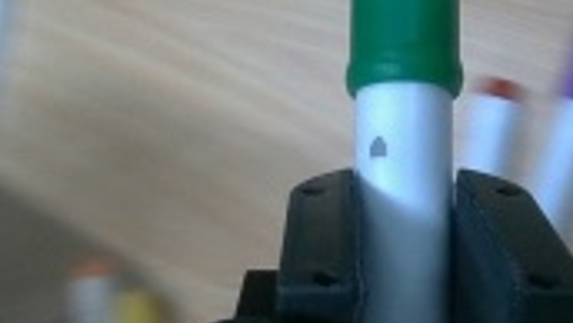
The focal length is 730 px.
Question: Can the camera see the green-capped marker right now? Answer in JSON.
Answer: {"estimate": true}

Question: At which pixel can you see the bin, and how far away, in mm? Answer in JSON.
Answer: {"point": null, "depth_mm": null}

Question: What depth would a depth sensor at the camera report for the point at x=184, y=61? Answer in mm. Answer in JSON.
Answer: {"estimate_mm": 329}

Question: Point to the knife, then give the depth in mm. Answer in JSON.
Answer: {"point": null, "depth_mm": null}

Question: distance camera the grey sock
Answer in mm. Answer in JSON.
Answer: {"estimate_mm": null}

